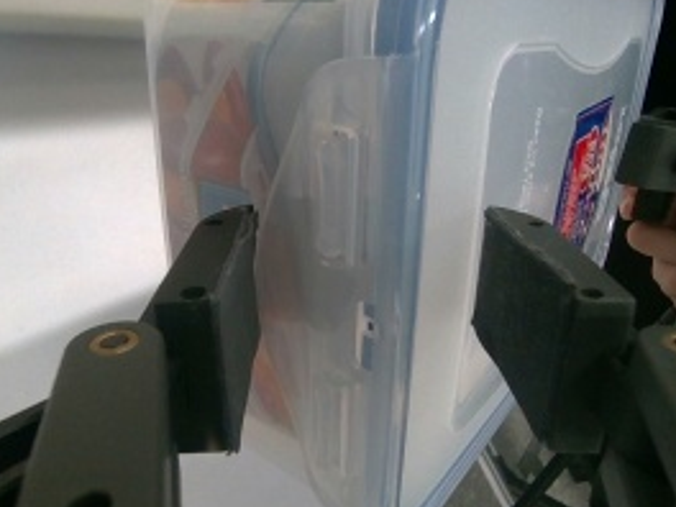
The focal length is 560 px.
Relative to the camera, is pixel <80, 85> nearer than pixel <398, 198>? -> no
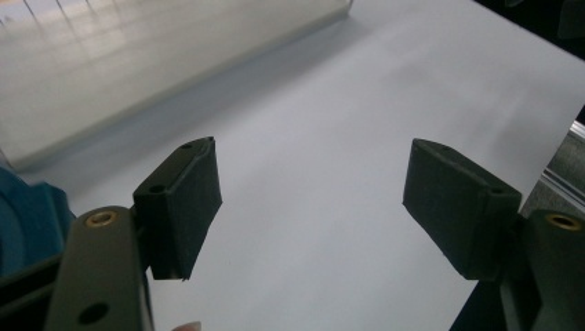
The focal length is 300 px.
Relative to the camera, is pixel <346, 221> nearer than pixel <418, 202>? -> no
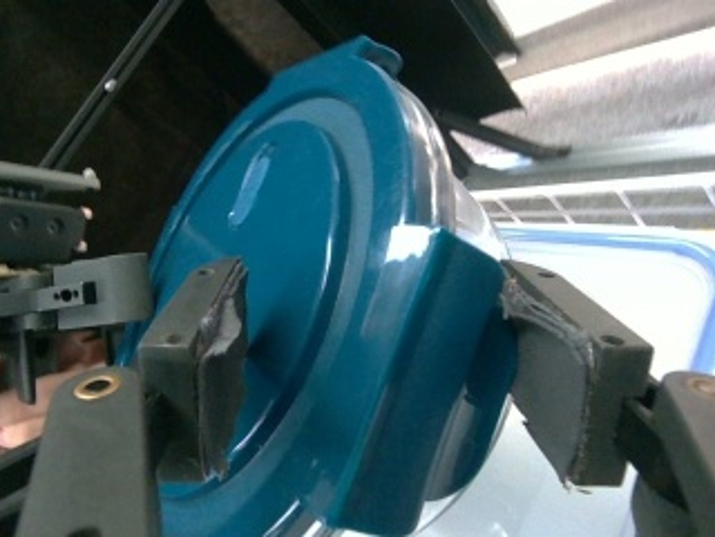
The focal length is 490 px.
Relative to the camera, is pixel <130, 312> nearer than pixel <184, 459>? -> no
